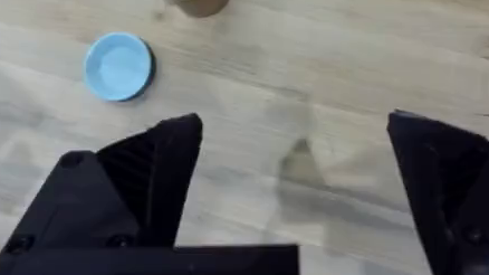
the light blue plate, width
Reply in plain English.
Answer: My estimate is 8.0 cm.
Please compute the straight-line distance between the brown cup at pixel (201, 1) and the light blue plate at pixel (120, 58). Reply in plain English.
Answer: Roughly 12.2 cm in a straight line.
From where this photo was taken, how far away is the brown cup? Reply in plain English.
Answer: Maybe 43.2 cm.
